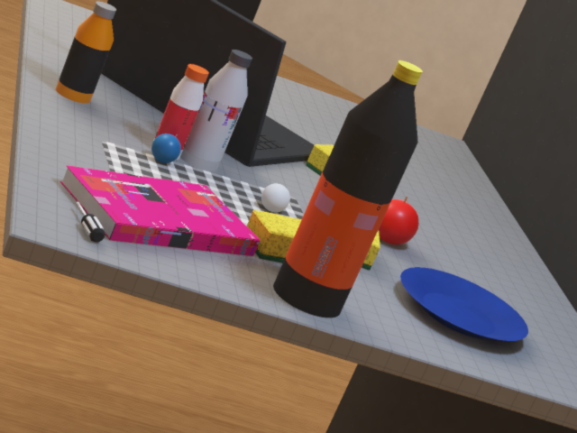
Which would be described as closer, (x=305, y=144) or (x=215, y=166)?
(x=215, y=166)

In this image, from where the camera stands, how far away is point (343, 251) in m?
1.830

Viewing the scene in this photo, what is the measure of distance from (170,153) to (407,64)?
0.437 meters

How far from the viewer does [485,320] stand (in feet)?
6.750

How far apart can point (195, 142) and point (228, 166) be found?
85mm

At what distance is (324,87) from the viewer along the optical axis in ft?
18.549

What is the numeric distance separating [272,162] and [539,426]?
54.0 cm

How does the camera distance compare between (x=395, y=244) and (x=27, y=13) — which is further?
(x=27, y=13)

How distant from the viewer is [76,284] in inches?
132.18

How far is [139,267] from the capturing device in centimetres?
178.6

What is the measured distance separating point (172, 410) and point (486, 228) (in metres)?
0.859

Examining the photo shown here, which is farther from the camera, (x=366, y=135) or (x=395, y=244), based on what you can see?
(x=395, y=244)

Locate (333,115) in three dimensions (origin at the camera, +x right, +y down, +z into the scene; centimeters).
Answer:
(7.6, -17.3, 268.5)

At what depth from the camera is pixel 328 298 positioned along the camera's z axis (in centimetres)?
185.3

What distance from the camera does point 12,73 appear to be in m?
4.443

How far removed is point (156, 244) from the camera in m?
1.861

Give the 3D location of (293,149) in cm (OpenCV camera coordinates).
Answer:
(0.7, -10.1, 237.8)
